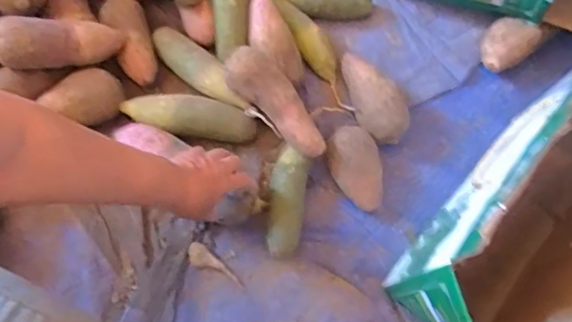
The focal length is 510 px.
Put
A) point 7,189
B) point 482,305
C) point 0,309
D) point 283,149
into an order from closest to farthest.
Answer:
point 0,309 < point 7,189 < point 482,305 < point 283,149

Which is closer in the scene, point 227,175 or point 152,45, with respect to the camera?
point 227,175

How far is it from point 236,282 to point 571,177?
50.8 centimetres

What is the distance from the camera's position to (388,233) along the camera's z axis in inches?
29.24

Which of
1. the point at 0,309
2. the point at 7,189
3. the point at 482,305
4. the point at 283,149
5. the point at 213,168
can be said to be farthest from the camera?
the point at 283,149

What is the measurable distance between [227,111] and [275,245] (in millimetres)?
202

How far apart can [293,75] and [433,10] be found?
0.887ft

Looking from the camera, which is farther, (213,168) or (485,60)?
(485,60)

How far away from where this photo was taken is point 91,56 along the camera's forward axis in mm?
724

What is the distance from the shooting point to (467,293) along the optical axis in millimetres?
691

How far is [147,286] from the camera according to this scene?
2.301ft

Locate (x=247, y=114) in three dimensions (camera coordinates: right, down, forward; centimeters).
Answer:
(-5.7, -6.9, 75.2)

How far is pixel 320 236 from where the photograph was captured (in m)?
0.74

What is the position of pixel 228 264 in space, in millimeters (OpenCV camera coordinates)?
(-81, 145, 719)

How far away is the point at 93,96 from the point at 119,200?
0.31 m

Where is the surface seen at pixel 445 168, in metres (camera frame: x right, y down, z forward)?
(0.244, 0.012, 0.780)

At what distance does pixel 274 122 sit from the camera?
2.319ft

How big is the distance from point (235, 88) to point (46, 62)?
10.35 inches

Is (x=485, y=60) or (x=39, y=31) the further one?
(x=485, y=60)

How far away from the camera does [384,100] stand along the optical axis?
74.9 cm

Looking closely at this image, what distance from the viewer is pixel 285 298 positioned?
0.70m

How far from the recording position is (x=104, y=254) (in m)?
0.71

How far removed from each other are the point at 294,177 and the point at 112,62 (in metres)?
0.34
